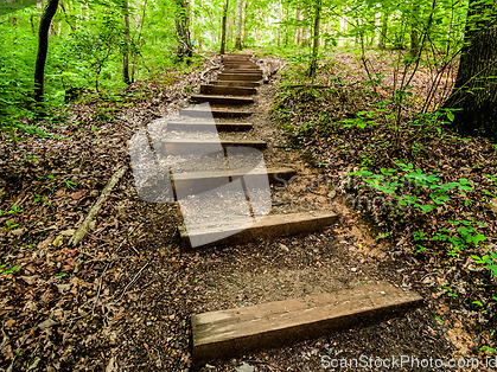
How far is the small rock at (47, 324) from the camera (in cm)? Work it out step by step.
Opposite edges: (38, 327), (56, 321)
Real span ≈ 16.8 cm
Apparent span = √((56 - 38)² + (327 - 321)²) = 19 px
Focal length ≈ 240 px
Depth = focal length × real span / apparent span = 240 × 16.8 / 19 = 212.2 cm
